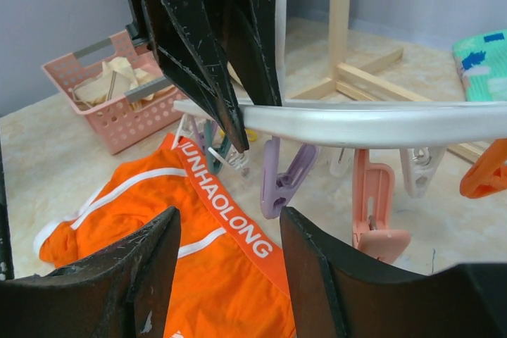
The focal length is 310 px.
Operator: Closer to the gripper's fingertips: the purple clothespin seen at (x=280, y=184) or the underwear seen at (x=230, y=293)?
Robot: The purple clothespin
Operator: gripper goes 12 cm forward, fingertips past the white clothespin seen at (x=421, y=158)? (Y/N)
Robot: Y
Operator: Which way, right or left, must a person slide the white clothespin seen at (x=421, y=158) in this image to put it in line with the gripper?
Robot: Left
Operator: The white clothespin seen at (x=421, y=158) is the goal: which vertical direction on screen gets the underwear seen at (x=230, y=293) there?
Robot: Up
